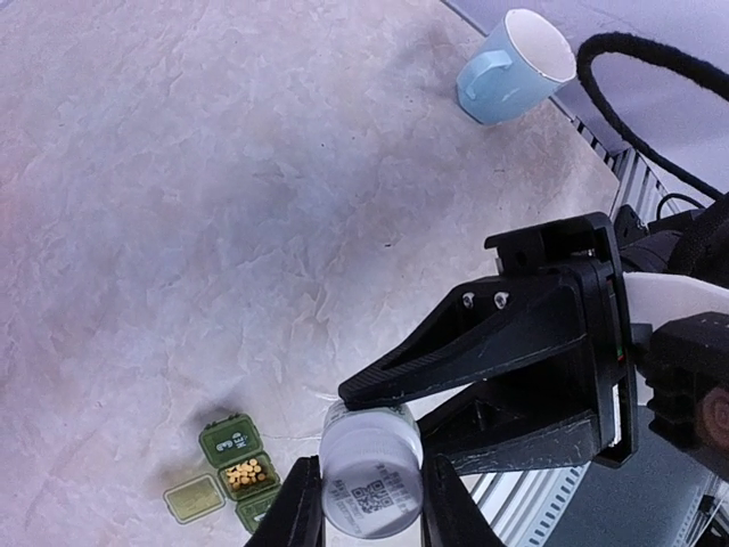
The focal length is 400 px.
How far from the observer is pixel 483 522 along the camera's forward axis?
2.45 inches

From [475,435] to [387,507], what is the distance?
47 millimetres

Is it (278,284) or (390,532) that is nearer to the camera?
(390,532)

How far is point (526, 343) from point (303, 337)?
0.21 metres

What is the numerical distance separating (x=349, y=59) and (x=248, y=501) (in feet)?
1.29

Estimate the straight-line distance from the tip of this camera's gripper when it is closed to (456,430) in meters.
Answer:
0.06

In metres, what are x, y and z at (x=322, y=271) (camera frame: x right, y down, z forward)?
(-0.034, -0.002, 0.315)

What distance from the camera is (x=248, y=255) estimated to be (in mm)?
298

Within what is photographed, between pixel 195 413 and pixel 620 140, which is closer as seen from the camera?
pixel 195 413

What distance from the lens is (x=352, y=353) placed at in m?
0.31

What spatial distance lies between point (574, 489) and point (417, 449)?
386mm

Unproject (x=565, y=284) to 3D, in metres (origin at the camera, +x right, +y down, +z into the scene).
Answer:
(0.062, 0.003, 0.114)

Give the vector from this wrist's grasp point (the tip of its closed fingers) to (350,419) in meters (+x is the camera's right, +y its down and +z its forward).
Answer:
(-0.005, -0.011, 0.011)

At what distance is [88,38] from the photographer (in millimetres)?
275

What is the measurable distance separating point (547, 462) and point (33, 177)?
1.275ft

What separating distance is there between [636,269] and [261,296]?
0.809 feet

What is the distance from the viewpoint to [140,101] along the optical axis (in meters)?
0.29

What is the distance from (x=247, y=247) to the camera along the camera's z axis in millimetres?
299

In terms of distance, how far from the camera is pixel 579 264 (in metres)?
0.12

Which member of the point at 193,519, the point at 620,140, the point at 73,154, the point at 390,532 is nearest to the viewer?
the point at 390,532

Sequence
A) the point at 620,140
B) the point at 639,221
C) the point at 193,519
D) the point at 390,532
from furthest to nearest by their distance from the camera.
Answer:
1. the point at 620,140
2. the point at 639,221
3. the point at 193,519
4. the point at 390,532

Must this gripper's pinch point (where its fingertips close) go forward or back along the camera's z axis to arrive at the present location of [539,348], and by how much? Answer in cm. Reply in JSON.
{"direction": "forward", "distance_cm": 1.9}

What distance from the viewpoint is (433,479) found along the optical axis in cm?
8.1

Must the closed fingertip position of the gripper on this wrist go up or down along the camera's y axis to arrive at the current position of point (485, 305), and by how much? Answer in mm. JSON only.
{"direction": "up", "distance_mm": 39}

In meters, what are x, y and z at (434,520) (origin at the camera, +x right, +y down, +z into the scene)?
(0.014, 0.049, 0.069)

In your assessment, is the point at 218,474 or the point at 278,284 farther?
the point at 278,284

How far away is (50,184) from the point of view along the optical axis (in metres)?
0.25
